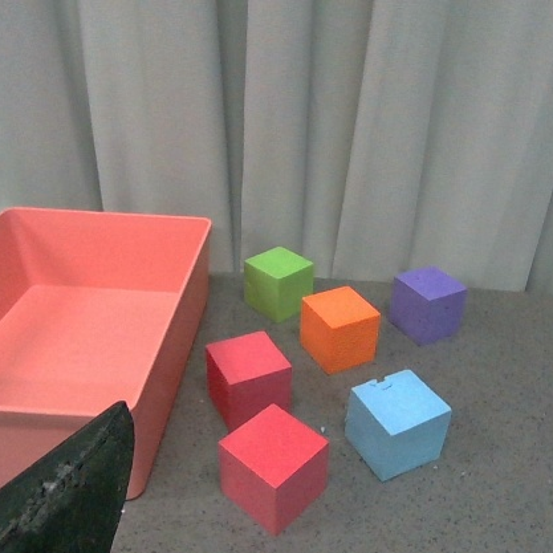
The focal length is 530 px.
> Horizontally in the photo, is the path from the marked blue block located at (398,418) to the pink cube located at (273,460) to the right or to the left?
left
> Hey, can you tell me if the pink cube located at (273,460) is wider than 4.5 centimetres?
yes
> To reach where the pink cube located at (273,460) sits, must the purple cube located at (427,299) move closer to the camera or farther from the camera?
closer
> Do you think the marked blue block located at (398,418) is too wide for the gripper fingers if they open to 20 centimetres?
no
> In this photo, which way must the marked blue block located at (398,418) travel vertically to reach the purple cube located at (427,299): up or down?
up
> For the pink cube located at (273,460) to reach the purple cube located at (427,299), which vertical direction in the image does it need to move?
up
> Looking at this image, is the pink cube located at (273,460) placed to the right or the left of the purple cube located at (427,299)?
left
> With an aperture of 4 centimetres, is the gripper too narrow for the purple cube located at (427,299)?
yes
